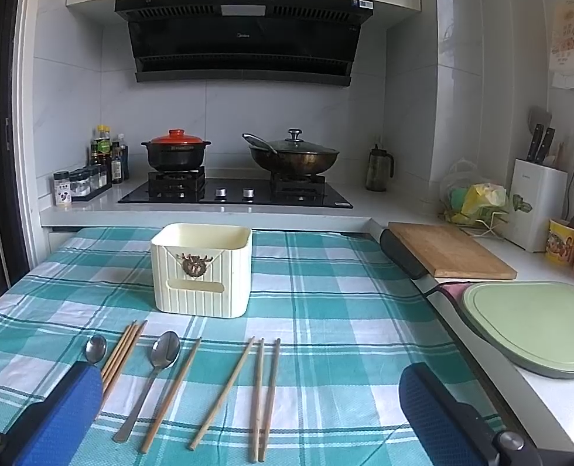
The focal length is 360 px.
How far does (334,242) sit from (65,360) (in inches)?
28.83

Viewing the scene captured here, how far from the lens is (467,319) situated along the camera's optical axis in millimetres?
506

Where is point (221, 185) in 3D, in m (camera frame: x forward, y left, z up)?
(1.354, 0.249, 0.184)

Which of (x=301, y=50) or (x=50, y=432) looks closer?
(x=50, y=432)

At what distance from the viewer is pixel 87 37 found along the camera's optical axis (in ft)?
3.72

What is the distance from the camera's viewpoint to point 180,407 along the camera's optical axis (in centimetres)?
38.2

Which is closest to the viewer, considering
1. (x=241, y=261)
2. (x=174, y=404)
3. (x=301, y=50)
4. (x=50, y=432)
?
(x=50, y=432)

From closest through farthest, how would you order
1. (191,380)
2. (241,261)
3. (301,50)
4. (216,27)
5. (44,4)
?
1. (191,380)
2. (241,261)
3. (44,4)
4. (216,27)
5. (301,50)

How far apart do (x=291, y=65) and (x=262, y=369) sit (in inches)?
48.18

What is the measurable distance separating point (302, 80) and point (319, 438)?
1345 mm

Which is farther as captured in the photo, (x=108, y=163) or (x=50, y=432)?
(x=108, y=163)

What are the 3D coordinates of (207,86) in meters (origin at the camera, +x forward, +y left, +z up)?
(1.431, 0.329, 0.632)

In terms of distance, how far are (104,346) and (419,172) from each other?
110.6cm

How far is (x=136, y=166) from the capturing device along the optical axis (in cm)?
148.6

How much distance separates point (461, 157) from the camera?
1.11 meters

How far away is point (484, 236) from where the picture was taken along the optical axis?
0.95 metres

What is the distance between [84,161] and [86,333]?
40.19 inches

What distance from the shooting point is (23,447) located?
0.184 feet

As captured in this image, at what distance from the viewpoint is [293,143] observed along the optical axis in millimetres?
1242

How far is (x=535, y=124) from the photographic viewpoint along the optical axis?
91.3 cm

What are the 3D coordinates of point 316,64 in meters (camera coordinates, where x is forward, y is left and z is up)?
(1.337, -0.131, 0.677)

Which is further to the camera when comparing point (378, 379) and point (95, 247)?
point (95, 247)

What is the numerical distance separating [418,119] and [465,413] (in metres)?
1.28
